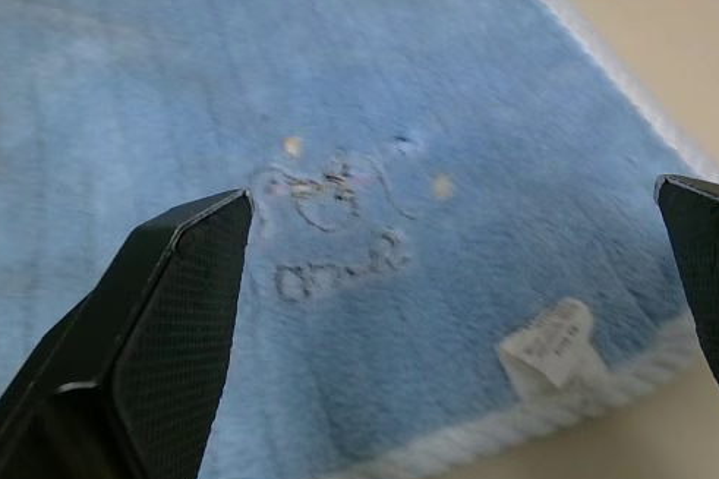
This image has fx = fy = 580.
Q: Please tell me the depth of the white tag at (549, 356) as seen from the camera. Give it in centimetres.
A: ~13.3 cm
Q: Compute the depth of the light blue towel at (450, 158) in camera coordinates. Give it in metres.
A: ~0.172 m
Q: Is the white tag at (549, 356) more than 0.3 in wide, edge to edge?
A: yes
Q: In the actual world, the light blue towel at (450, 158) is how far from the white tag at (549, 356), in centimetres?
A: ~6.4 cm
